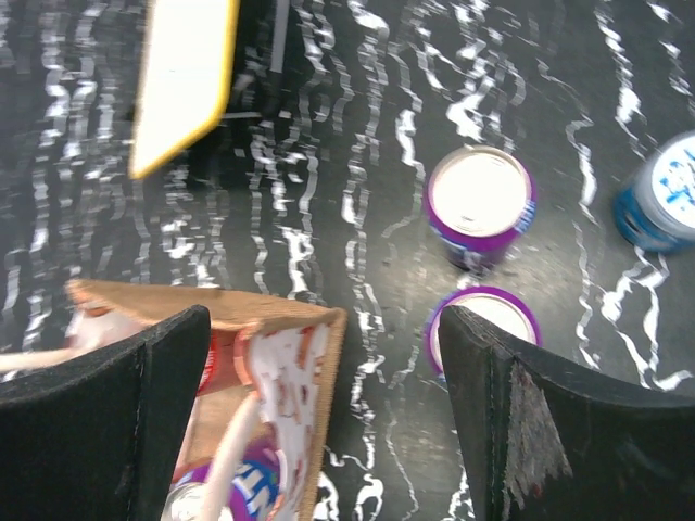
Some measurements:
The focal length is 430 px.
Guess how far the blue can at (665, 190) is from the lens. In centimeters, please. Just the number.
25.9
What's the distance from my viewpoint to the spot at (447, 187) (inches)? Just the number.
10.0
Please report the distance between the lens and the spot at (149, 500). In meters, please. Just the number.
0.101
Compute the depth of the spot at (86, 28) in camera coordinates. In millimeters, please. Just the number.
512
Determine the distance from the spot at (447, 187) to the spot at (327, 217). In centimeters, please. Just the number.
15.9
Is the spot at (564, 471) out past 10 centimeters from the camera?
No.
